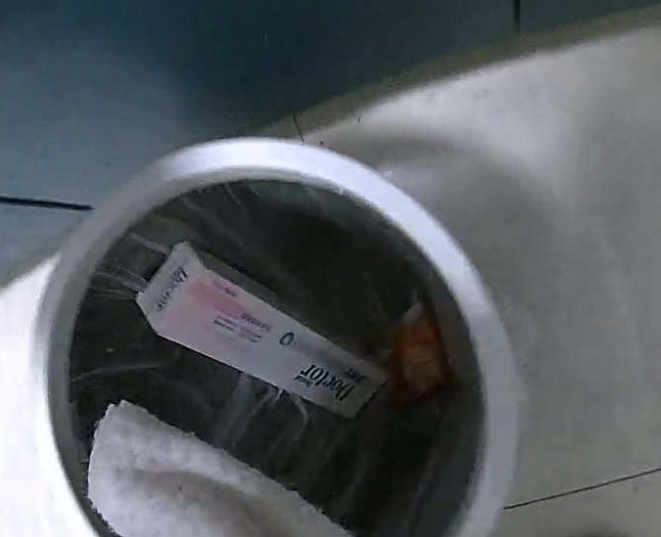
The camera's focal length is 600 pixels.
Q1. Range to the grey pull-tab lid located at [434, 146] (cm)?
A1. This photo doesn't show any grey pull-tab lid.

